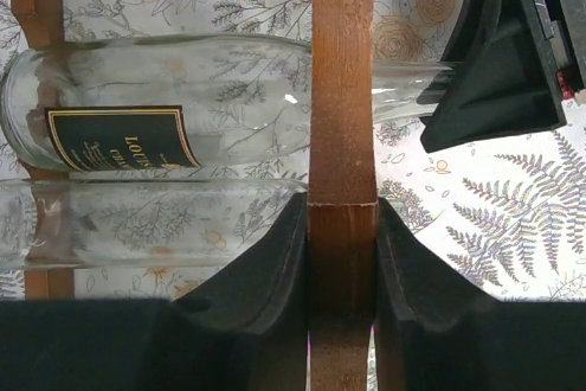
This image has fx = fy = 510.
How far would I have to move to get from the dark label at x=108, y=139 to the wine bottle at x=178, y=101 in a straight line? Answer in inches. 1.6in or so.
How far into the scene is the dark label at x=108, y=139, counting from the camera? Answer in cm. Maybe 26.5cm.
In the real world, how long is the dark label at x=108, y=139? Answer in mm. Roughly 70mm at its longest.
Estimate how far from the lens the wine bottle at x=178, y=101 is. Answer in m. About 0.268m from the camera.
